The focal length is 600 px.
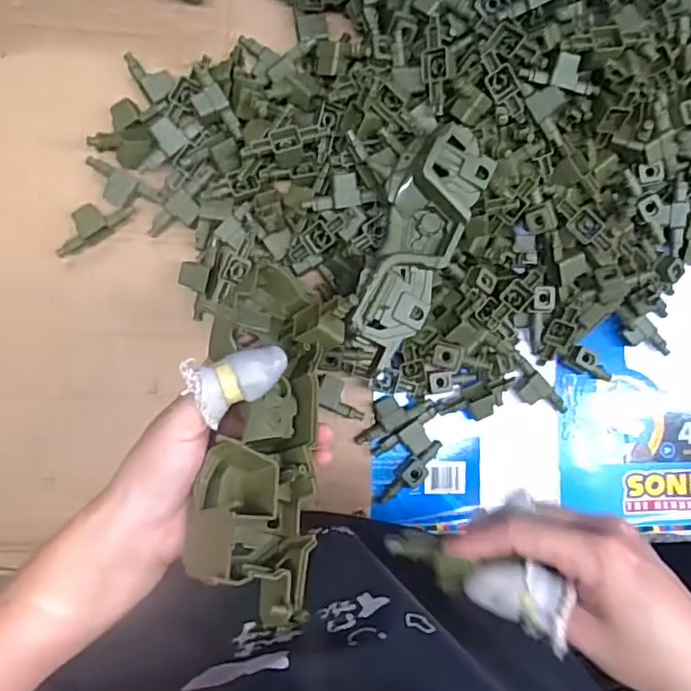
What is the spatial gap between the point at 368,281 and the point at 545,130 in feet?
0.655

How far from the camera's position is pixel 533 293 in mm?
475

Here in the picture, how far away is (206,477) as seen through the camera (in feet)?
0.967

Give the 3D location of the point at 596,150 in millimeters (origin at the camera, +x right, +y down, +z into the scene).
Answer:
(202, -157, 482)

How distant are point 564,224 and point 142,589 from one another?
392 mm

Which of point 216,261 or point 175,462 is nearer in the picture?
point 175,462

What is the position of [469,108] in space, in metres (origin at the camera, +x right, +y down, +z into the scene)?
(0.093, -0.178, 0.448)

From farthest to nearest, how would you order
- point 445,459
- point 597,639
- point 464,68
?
point 445,459, point 464,68, point 597,639

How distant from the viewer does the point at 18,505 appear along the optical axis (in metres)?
0.467

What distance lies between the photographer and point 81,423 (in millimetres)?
482

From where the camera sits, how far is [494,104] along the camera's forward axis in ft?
1.497

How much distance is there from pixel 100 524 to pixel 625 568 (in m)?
0.233

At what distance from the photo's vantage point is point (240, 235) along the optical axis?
475 millimetres

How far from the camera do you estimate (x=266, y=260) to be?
1.563 ft

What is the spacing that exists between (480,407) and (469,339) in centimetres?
5.6

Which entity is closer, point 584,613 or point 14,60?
point 584,613

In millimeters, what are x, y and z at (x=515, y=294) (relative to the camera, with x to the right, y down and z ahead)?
(137, -41, 483)

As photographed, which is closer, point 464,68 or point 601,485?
point 464,68

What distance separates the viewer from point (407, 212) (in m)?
0.434

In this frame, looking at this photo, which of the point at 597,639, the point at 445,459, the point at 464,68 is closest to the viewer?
the point at 597,639

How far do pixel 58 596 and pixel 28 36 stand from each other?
0.446m

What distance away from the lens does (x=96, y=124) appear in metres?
0.494

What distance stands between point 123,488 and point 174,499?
0.078 feet
